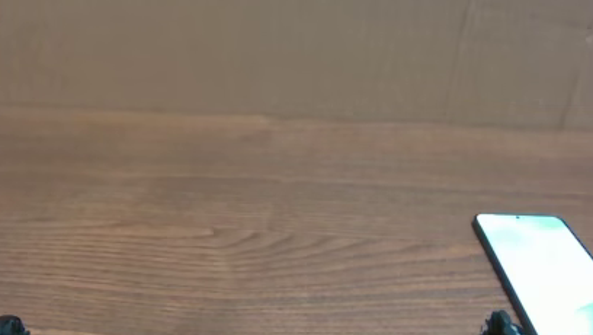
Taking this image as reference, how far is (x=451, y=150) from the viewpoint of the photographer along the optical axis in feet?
1.826

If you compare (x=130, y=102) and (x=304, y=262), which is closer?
(x=304, y=262)

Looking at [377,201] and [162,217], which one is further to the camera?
[377,201]

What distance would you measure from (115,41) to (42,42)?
4.05 inches

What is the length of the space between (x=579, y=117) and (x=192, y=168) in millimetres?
485

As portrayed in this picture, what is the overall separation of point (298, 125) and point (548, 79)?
309 millimetres

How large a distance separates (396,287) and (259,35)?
1.193 feet

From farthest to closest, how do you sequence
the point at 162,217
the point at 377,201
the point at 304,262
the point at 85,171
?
the point at 85,171 → the point at 377,201 → the point at 162,217 → the point at 304,262

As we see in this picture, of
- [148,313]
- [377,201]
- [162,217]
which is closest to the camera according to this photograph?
[148,313]

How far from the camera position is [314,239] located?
0.402 m

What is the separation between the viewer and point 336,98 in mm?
620

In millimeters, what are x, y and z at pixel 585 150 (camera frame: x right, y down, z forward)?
(331, -19, 567)

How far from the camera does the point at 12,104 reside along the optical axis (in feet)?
2.125

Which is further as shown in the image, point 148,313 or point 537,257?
point 537,257

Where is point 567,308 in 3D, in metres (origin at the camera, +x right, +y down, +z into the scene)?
(0.184, 0.096, 0.332)

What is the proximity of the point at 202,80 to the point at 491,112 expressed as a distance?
37.4 cm

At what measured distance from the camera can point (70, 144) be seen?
0.543 m

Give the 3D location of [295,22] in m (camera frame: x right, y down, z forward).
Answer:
(-0.002, -0.175, 0.578)

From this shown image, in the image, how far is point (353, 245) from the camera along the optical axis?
39.6 centimetres

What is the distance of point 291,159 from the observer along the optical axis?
0.526 m

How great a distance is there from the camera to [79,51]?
60.8 cm

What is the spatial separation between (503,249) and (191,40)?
0.428 m

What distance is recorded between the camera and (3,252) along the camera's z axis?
1.210ft
